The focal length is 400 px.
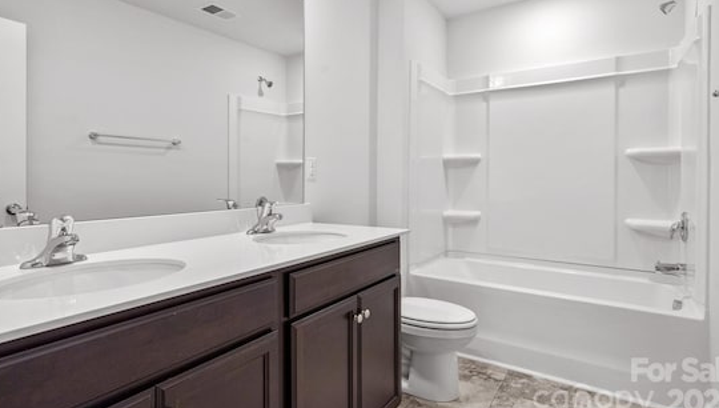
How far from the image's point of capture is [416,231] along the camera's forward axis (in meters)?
2.83

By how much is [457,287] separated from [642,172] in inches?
57.6

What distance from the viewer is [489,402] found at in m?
2.12

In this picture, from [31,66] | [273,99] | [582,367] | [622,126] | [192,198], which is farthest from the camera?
[622,126]

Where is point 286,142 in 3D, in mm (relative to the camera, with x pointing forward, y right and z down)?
(2037, -375, -319)

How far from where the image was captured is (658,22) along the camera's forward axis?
8.88 feet

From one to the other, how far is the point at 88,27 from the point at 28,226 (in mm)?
636

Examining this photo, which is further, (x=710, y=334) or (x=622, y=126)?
(x=622, y=126)

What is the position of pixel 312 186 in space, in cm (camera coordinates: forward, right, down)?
(219, -26, -10)

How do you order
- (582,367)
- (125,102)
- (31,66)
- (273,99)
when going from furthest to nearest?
(582,367) > (273,99) > (125,102) > (31,66)

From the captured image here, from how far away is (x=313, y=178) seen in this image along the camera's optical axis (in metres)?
2.20

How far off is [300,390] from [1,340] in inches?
32.1

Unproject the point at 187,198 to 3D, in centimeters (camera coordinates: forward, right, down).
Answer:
(153, -67, -2)

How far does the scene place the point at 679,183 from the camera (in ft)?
8.61

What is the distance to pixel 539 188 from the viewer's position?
10.2 ft

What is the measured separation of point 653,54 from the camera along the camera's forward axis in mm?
2701

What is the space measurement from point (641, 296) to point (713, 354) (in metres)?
0.74

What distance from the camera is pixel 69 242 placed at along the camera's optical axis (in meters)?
1.05

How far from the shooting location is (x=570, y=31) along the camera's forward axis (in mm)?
2960

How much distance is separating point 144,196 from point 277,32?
3.44ft

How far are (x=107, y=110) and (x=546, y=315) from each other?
2432 mm

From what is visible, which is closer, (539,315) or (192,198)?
(192,198)
